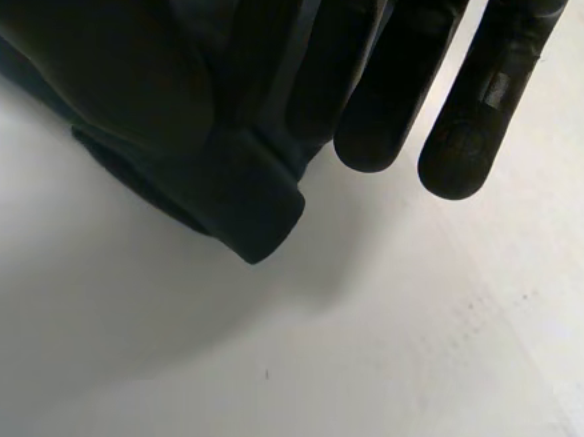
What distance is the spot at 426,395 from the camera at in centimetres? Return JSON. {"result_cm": 16.5}
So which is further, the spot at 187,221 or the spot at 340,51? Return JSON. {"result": "spot at 187,221"}
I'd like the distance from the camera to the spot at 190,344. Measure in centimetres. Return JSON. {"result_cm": 14.0}
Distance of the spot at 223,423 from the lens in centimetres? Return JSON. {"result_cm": 13.6}
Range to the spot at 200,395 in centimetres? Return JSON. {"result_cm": 13.6}
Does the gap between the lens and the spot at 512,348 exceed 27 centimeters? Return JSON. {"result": false}
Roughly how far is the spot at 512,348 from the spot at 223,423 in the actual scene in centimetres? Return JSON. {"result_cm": 11.2}
